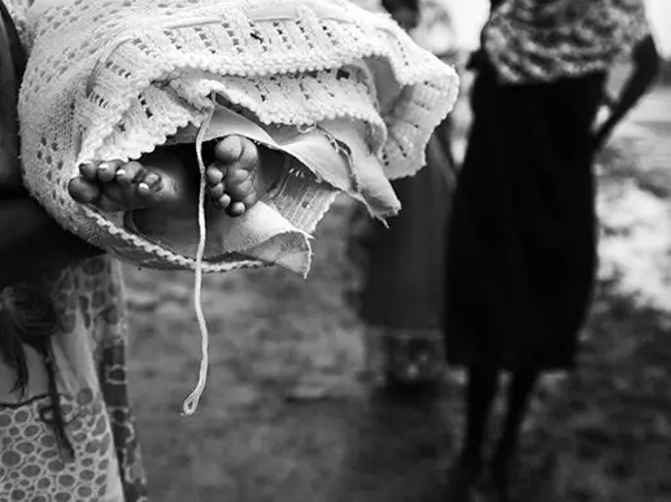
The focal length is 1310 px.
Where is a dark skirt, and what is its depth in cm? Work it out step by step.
Location: (524, 227)
Edge pixels: (506, 367), (540, 84)
Size in pixels = √((540 - 506)² + (367 - 84)²) = 285 px
Real size ≈ 79.1 cm
Distance = focal length · real size / size in pixels = 1310 · 79.1 / 285 = 363.6 cm
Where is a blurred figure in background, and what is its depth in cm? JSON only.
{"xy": [421, 213], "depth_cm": 446.4}
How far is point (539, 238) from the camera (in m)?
3.609
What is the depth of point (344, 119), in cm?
150.2
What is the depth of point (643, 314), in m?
5.324
